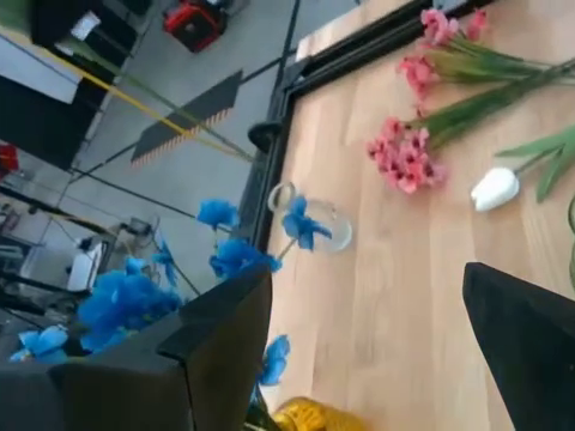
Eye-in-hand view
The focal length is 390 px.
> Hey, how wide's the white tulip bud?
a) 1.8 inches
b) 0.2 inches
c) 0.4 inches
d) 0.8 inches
a
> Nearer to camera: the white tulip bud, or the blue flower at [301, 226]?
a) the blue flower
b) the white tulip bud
a
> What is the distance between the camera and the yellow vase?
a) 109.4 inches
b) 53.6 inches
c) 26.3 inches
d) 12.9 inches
d
